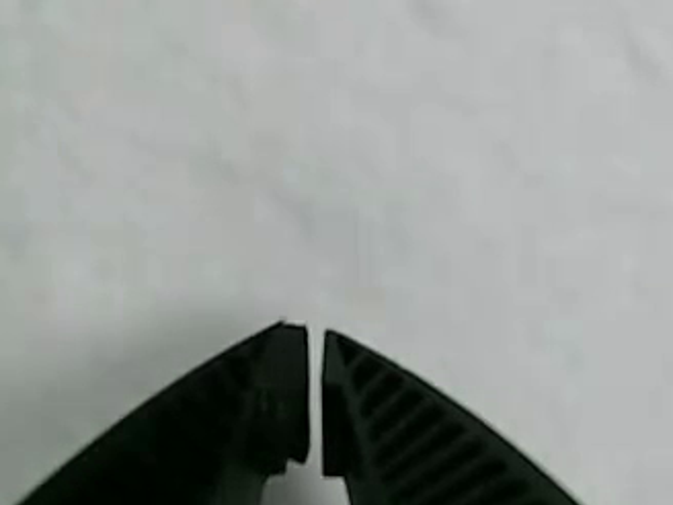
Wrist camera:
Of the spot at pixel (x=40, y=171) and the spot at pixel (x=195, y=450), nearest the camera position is the spot at pixel (x=195, y=450).
